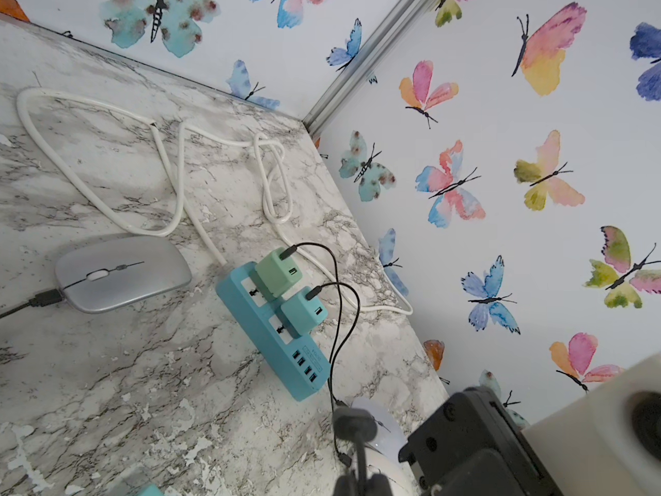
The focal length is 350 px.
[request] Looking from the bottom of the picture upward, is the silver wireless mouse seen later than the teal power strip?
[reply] yes
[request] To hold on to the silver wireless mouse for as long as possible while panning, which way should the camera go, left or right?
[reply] left
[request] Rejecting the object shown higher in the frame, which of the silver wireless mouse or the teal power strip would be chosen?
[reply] the teal power strip
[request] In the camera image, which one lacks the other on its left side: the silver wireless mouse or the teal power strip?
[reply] the silver wireless mouse
